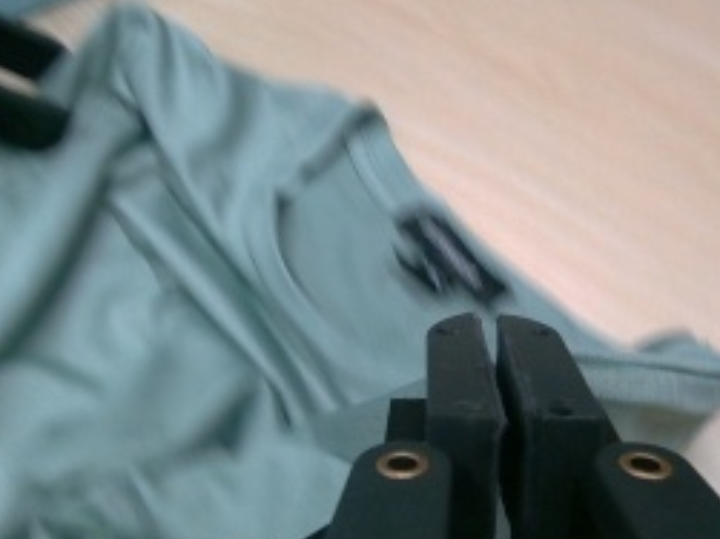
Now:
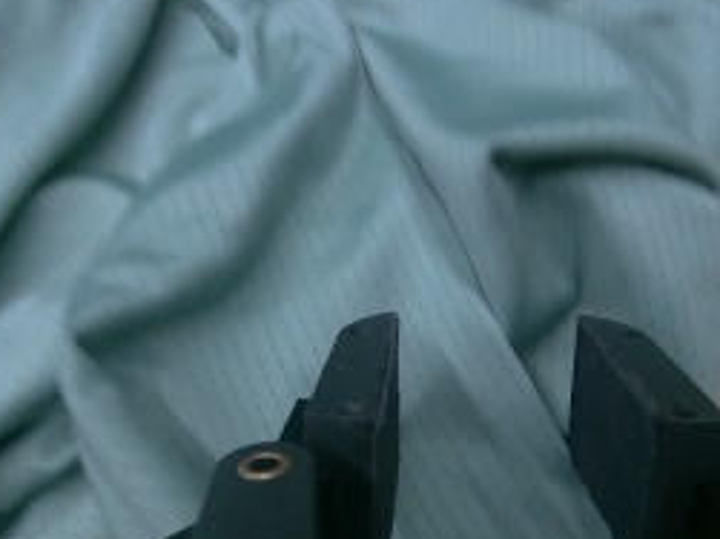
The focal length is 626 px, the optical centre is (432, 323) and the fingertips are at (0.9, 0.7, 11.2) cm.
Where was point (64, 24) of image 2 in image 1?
[5, 237]
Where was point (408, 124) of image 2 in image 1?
[312, 336]
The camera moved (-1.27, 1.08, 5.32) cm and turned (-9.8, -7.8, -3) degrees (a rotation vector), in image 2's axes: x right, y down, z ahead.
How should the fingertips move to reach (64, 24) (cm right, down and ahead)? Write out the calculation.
Same point in image 1: (5, 237)
Lens distortion: small
Without the rotation = (5, 237) rotated by (9.8, 7.8, 3) degrees = (113, 116)
Shift in y = 116 - 24 = 92 px
Pixels from centre = 116 - 323 = -207 px
Depth = (focal length × move down - pixels from centre × move ahead) / shift = (626 × 1.08 - (-207) × 5.32) / 92 = (676.08 - (-1101.24)) / 92 = 1777.32 / 92 = 19.3 cm
Right of the camera ≈ -11.5 cm
Down from the camera ≈ -9.3 cm
From the fingertips = (right, down, depth) - fingertips = (-11.5, -9.3, 19.3) - (0.9, 0.7, 11.2) = (-12.4, -10.0, 8.1) cm
Is that point where the fingertips would close? no
